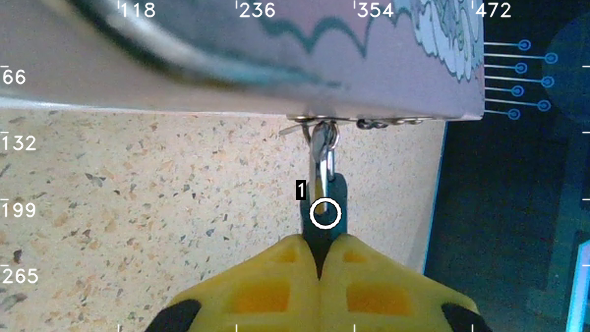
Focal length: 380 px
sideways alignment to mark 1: Right: 0.1 centimetres
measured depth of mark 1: 8.6 centimetres
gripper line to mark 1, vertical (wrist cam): Up: 1.5 centimetres
